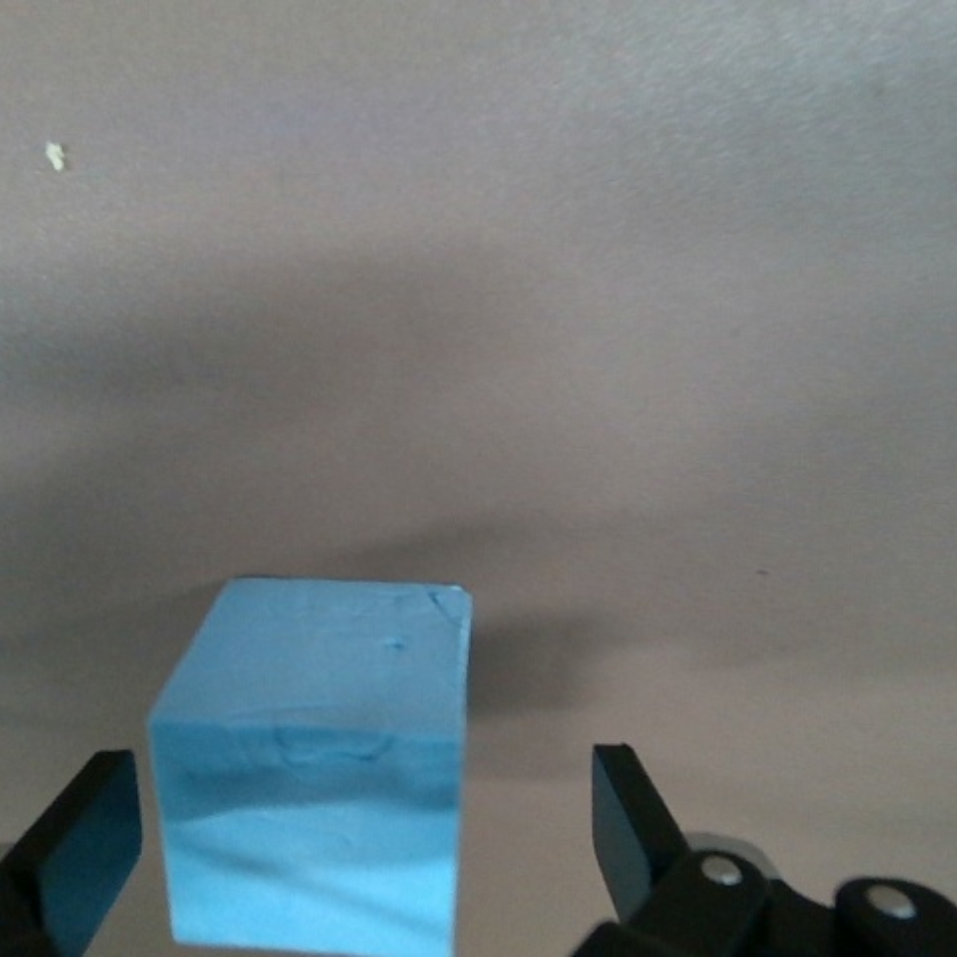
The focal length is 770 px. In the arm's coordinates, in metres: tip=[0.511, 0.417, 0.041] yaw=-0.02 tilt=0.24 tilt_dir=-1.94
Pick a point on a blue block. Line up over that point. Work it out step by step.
Blue block: pixel (308, 718)
Spot straight below the gripper: (366, 762)
Error right in the picture ≈ -0.007 m
Error up in the picture ≈ 0.022 m
Picture right, in the arm's axes = (cos(yaw), sin(yaw)) = (cos(-0.02), sin(-0.02)) = (1.000, -0.020)
Picture up, in the arm's axes = (-sin(yaw), cos(yaw)) = (0.020, 1.000)
Move = error right * picture right + error up * picture up = -0.007 * (1.000, -0.020) + 0.022 * (0.020, 1.000) = (-0.007, 0.022) m
New position = tip + move = (0.511, 0.417) + (-0.007, 0.022) = (0.504, 0.439) m
Length of the move = sqrt((-0.007)^2 + 0.022^2) = 0.023 m
Lined up before moving (within 0.02 m)? 0.023 >= 0.02, so no
